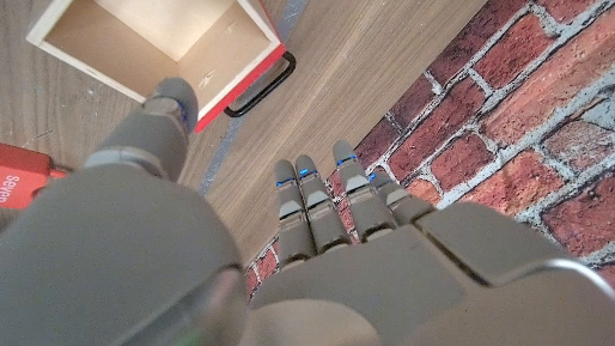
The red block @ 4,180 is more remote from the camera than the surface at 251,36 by 44 mm.
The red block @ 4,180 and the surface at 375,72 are 455 mm apart.
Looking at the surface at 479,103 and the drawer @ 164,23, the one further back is the surface at 479,103.
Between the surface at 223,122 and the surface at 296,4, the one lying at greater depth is the surface at 223,122.
